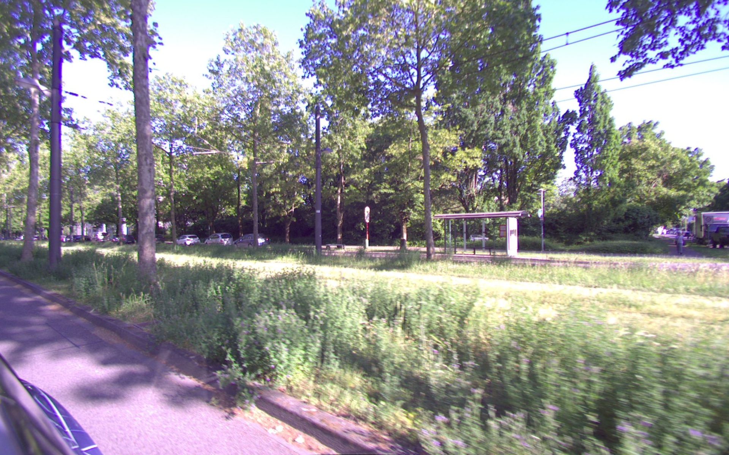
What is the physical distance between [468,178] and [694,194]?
68.2 feet

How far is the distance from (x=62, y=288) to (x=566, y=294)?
11.6 m

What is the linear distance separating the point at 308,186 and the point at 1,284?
117ft

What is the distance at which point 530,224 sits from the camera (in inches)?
1303

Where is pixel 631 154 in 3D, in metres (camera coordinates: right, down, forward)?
(25.07, -6.42, 34.88)

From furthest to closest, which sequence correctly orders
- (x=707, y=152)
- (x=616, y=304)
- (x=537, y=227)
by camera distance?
(x=707, y=152), (x=537, y=227), (x=616, y=304)

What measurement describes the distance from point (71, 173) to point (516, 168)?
5228 centimetres

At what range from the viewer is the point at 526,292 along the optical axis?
8.21m

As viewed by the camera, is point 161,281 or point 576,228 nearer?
point 161,281

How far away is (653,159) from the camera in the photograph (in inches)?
1320

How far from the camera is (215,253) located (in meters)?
23.6

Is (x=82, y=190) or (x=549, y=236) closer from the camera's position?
(x=549, y=236)

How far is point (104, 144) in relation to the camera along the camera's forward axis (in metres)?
40.3

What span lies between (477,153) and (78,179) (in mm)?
50140

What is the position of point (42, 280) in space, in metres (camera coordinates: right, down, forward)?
(-9.12, 1.54, 10.93)

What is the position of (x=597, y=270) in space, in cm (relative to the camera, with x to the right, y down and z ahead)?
(726, 131, 1154)

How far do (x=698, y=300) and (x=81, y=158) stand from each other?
58.7 metres

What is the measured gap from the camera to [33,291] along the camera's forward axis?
9.77m

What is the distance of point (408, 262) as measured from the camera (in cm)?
1383

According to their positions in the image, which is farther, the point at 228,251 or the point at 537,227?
the point at 537,227

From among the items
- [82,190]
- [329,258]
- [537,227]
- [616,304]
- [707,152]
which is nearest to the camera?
[616,304]

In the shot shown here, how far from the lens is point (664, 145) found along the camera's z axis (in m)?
40.0

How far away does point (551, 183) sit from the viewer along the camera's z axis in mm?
33745
